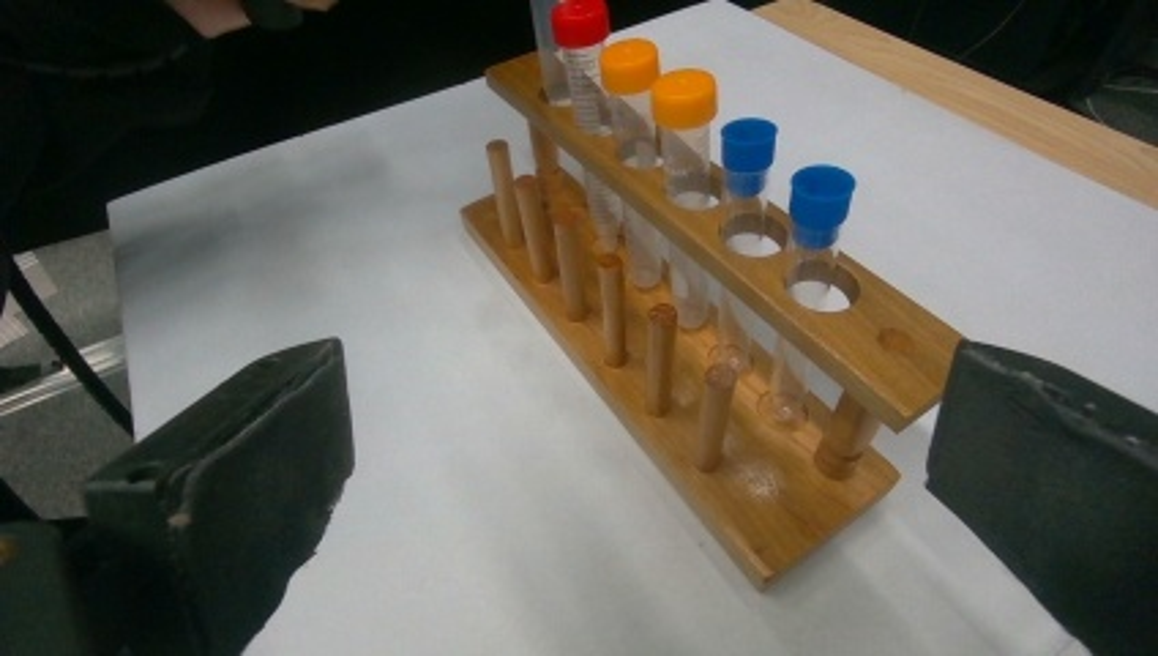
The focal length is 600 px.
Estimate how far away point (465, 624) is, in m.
0.205
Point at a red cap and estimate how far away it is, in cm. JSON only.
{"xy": [588, 28], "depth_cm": 21.2}
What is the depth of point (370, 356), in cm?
28.7
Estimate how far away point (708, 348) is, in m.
0.257
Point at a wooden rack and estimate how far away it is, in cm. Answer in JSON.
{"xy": [798, 479], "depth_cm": 21.6}
